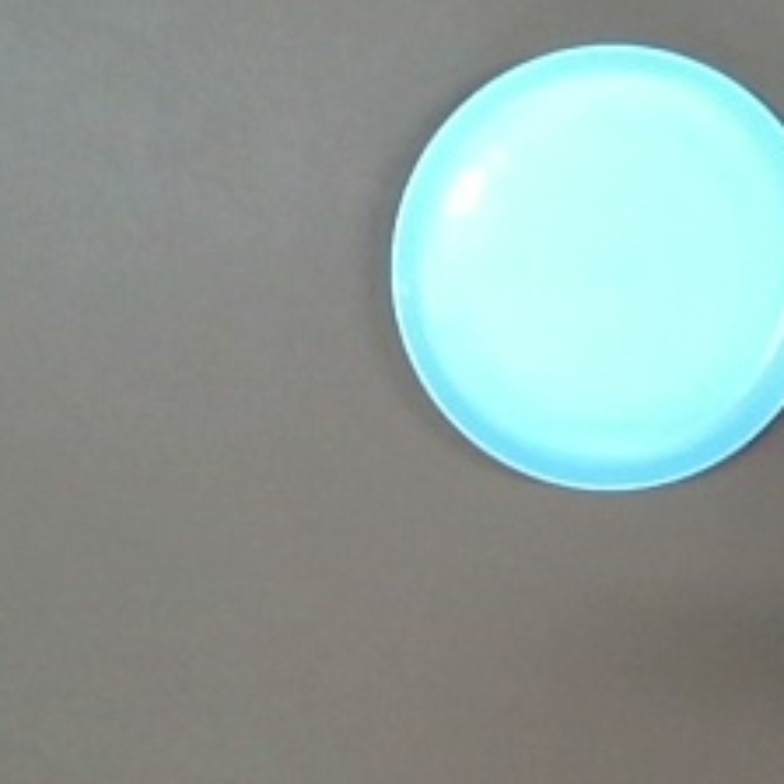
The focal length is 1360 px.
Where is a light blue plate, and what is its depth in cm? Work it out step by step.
Position in the image: (614, 267)
Opposite edges: (612, 47), (612, 488)
Apparent span = 488 - 47 = 441 px
Real span ≈ 18.5 cm
Distance = focal length * real span / apparent span = 1360 * 18.5 / 441 = 57.1 cm
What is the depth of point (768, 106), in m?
0.580
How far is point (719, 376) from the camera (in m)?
0.592
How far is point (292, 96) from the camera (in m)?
0.575
